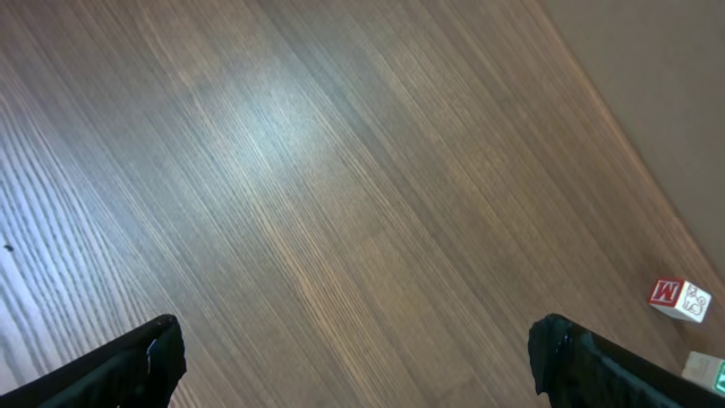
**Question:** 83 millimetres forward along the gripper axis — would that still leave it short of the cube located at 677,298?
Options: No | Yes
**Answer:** Yes

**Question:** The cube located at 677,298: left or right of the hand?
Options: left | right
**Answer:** right

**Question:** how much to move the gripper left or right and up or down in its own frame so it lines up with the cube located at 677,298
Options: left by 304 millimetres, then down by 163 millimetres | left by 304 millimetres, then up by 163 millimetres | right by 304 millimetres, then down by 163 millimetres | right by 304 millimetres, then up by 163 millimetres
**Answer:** right by 304 millimetres, then down by 163 millimetres

